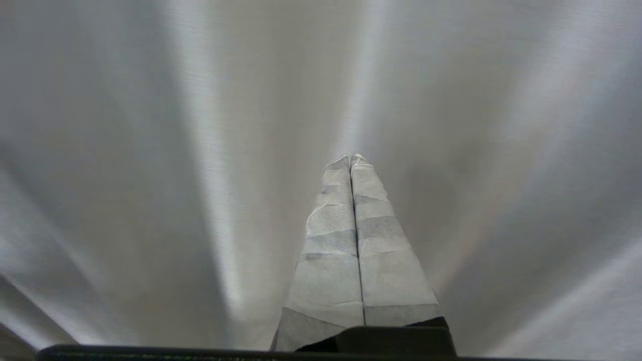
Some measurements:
The z-distance from the camera to the point at [171, 242] is 0.30 m.
In terms of distance to the camera, between the point at [274, 239] and the folds at pixel [200, 151] the larger belongs to the point at [274, 239].
The estimated depth of the point at [212, 144] from the camera is 0.23 m.
The point at [157, 258] sits 0.31 m from the camera.
The distance from the camera to the point at [176, 152] comes out to 0.24 m.
In the real scene, the point at [157, 258] and the folds at pixel [200, 151] are separated by 0.14 m, point to point.
